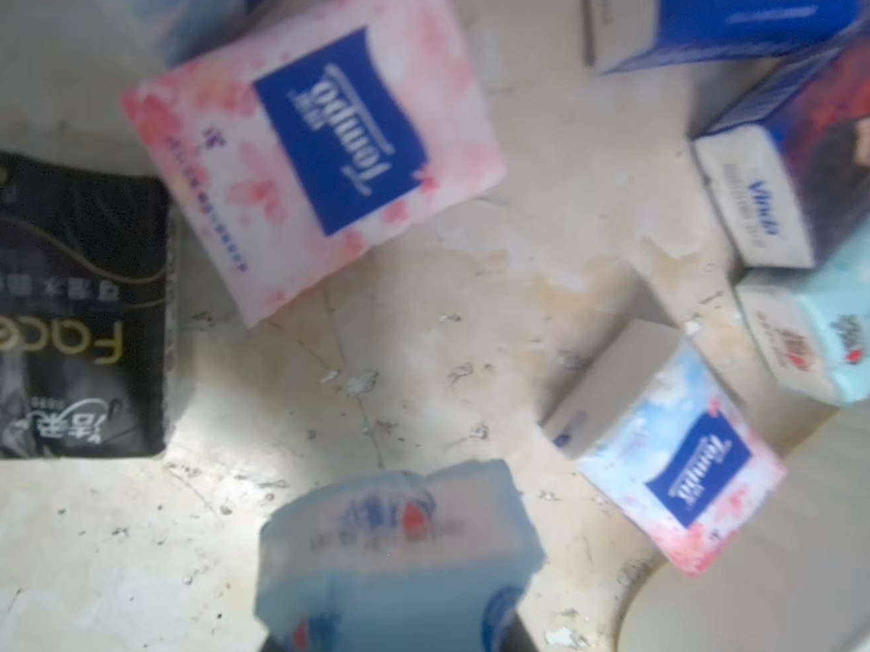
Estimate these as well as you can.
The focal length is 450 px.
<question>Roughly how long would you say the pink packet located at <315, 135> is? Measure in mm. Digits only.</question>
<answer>70</answer>
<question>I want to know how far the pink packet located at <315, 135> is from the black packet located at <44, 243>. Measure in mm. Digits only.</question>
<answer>59</answer>
